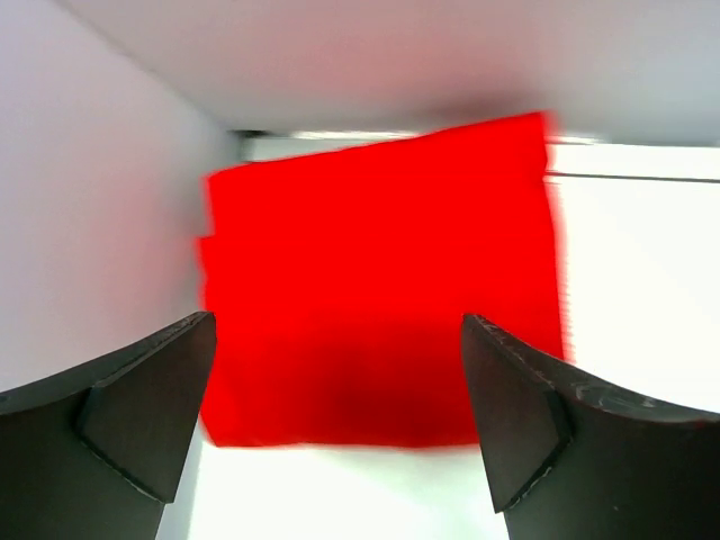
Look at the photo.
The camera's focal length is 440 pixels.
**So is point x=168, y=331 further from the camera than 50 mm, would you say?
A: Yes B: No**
A

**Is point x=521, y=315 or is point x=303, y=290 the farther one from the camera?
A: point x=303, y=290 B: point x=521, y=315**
A

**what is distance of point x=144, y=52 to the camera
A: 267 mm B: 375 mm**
A

